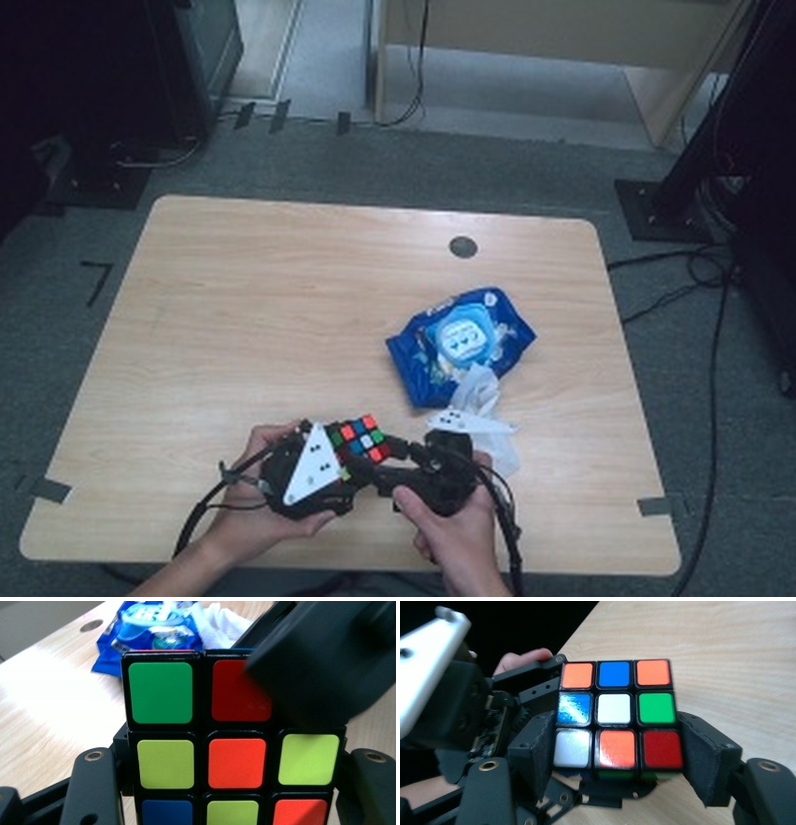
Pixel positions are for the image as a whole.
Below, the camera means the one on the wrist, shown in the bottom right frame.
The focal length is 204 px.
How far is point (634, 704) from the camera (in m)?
0.08
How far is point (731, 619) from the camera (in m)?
0.22
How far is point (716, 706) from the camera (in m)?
0.17
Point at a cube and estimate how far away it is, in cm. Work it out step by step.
Location: (614, 708)
Edges: (557, 719), (675, 719)
Size in pixels = 675 - 557 = 118 px
Real size ≈ 4.9 cm
Depth = focal length * real size / size in pixels = 204 * 4.9 / 118 = 8.5 cm
